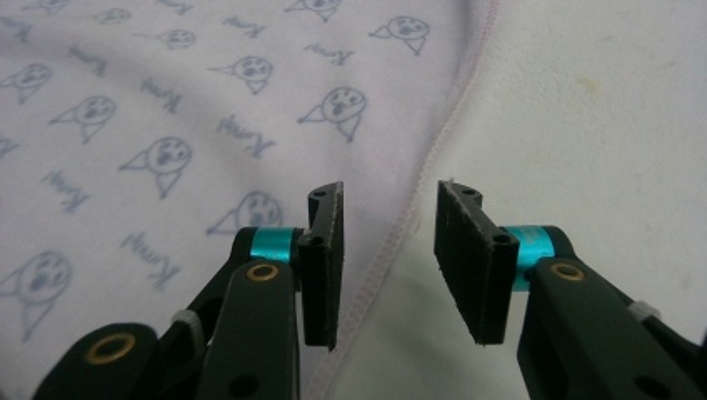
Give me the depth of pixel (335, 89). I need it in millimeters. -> Estimated at 153 millimetres.
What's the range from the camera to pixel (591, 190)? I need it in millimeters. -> 127 millimetres, roughly.
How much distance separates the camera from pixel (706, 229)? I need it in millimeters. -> 116 millimetres.
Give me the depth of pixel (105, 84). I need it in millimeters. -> Somewhere near 179 millimetres.
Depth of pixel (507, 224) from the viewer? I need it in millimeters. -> Somewhere near 123 millimetres.
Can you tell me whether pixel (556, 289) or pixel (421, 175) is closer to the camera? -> That would be pixel (556, 289).
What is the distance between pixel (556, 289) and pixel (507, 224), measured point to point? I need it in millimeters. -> approx 63 millimetres
